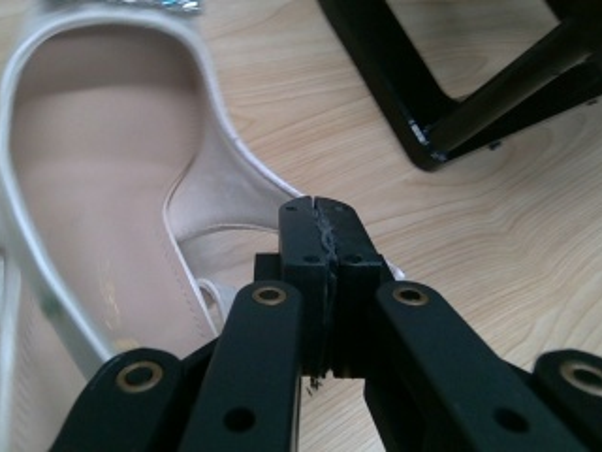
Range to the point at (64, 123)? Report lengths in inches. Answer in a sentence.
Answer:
The point at (64, 123) lies at roughly 5.9 in from the camera.
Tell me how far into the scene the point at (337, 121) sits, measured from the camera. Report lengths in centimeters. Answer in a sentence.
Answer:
Relative to the camera, the point at (337, 121) sits at a depth of 21.6 cm.
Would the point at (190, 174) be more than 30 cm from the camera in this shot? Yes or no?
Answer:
no
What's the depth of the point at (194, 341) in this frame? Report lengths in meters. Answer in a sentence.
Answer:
The distance between the lens and the point at (194, 341) is 0.142 m.
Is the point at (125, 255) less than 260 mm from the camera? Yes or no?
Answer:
yes
